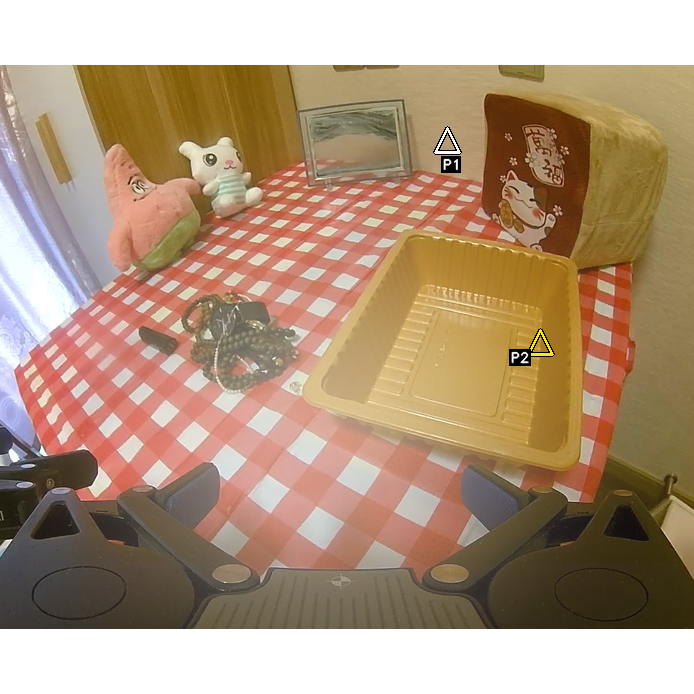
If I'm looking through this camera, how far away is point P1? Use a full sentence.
Point P1 lies at roughly 66 cm from the camera.
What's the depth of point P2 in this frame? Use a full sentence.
The estimated depth of point P2 from the camera is 36 cm.
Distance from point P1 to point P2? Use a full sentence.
A straight line from point P2 to point P1 would be 51 cm long.
